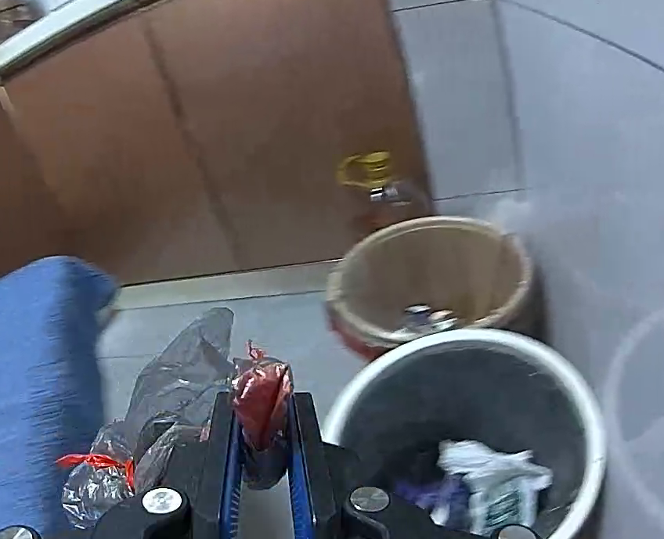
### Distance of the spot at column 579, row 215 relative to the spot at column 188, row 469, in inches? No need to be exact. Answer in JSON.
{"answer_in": 17}

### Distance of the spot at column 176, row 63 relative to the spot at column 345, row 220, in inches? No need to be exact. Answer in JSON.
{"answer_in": 18}

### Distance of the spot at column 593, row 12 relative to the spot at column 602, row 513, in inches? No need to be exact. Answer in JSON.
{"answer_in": 15}

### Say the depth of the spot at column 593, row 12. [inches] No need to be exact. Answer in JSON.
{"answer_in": 10}

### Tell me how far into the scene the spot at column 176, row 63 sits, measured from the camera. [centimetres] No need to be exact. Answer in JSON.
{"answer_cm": 85}

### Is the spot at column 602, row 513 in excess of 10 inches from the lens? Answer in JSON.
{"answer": true}

